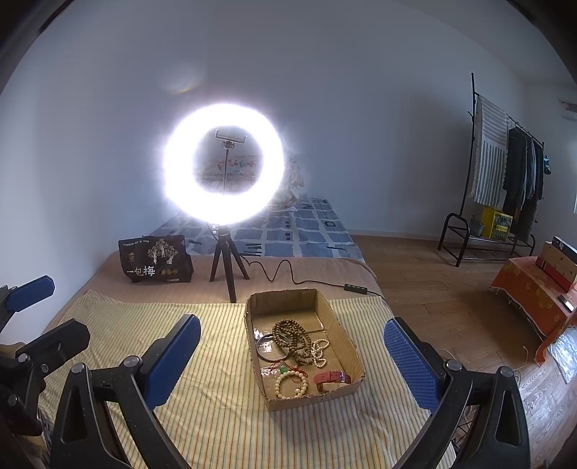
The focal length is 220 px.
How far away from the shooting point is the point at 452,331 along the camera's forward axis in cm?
84.9

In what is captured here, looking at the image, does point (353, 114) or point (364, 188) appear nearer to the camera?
point (353, 114)

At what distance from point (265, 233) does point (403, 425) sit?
912mm

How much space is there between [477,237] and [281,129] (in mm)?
1901

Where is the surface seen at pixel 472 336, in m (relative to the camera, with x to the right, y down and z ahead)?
(0.943, 0.441, 0.793)

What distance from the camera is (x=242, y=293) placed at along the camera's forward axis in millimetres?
598

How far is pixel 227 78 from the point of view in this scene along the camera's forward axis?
4.301 ft

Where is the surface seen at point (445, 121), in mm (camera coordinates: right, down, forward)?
(1429, -1181, 1396)

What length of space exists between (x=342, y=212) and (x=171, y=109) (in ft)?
5.011

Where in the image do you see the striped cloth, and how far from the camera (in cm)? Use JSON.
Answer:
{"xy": [202, 415], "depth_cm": 27.2}

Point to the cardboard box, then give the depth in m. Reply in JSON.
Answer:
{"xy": [346, 346], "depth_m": 0.380}

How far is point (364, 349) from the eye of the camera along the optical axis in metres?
0.424

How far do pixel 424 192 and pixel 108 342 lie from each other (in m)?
2.284

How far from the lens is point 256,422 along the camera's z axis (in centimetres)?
27.7

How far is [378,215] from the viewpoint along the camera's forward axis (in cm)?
185.8

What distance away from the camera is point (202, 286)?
60.6 centimetres

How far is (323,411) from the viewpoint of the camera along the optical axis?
11.72 inches

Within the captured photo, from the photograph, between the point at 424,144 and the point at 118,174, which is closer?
the point at 118,174

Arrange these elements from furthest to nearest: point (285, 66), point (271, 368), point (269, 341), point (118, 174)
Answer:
point (285, 66), point (118, 174), point (269, 341), point (271, 368)
